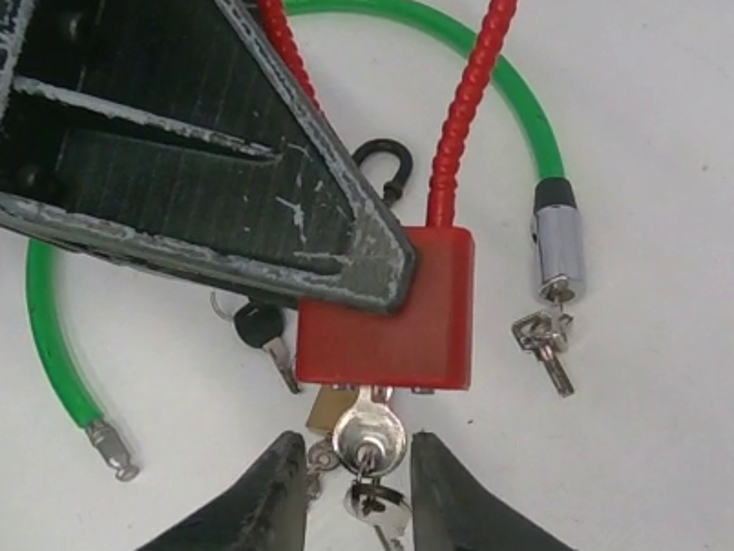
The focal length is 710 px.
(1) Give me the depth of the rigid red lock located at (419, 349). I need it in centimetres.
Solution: roughly 13.2 centimetres
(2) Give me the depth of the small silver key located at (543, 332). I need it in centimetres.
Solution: roughly 31.0 centimetres
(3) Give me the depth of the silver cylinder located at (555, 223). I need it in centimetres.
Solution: roughly 31.4 centimetres
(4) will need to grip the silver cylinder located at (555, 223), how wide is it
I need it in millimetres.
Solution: roughly 20 millimetres
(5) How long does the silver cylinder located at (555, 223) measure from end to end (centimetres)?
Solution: roughly 4.3 centimetres
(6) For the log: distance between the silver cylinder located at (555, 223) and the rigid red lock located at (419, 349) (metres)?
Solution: roughly 0.206 metres
